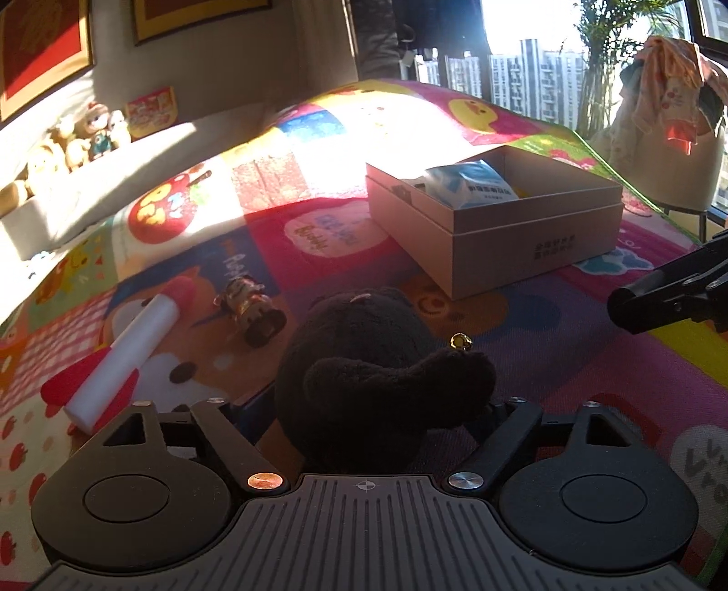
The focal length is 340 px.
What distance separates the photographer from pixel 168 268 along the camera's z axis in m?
0.36

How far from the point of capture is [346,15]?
0.90 meters

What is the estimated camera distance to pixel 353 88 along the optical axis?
0.61 m

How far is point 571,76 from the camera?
1.71m

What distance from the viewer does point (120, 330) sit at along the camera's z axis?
0.878ft

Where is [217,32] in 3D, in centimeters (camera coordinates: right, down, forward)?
(-68.3, -124.0, 110.3)

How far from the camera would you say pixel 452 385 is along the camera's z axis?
87 millimetres

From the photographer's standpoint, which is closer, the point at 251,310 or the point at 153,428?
the point at 153,428

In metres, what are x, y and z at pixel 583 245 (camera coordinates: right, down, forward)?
(0.188, -0.047, 0.248)

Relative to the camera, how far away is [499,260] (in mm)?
228

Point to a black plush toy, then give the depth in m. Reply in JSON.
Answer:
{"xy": [364, 373], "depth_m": 0.092}

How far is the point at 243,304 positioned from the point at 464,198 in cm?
21.6

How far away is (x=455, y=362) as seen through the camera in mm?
84

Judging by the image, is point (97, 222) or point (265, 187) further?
point (97, 222)

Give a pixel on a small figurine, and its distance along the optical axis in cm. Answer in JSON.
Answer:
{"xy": [255, 309], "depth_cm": 22.2}

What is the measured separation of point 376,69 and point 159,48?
3.418 feet

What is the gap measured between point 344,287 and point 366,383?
18.6 centimetres

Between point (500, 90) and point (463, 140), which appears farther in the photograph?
point (500, 90)

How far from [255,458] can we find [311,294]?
0.21 meters
